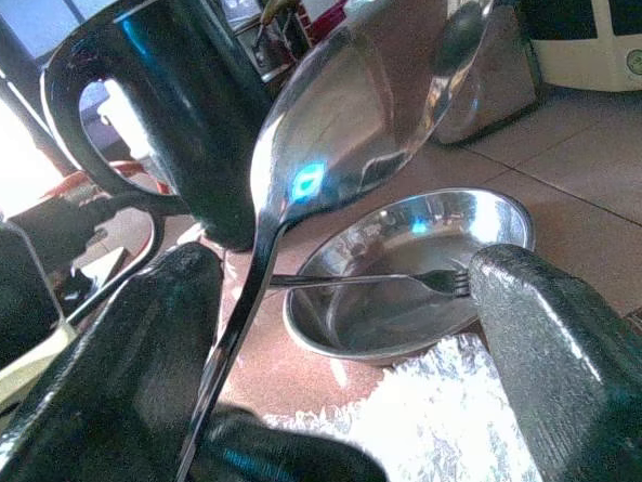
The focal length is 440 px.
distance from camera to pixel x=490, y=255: 0.093 m.
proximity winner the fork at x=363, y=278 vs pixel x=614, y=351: Pixel x=614, y=351.
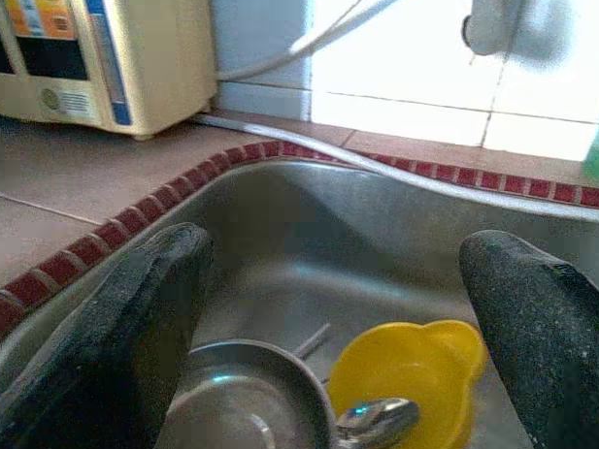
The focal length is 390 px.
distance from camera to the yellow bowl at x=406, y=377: 0.291 m.
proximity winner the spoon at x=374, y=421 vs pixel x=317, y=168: The spoon at x=374, y=421.
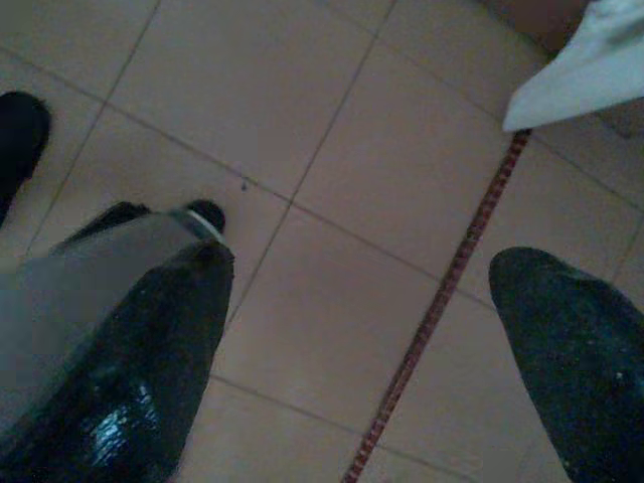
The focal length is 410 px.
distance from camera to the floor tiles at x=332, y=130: 0.628 m.
